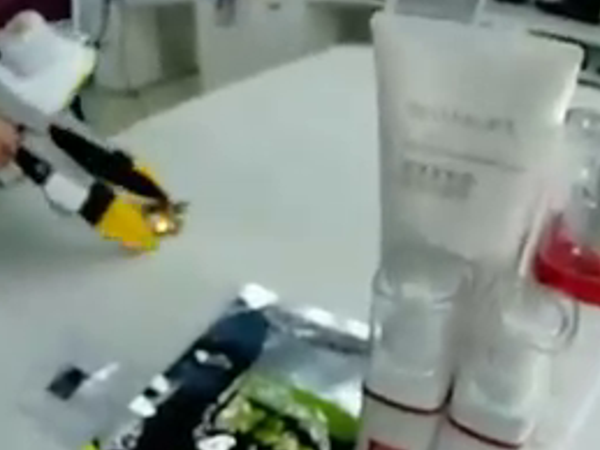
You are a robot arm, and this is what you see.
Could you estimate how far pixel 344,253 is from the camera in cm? 35.9
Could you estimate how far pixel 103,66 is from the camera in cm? 334.5
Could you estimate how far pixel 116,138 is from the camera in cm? 60.1
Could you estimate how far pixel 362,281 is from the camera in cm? 33.1
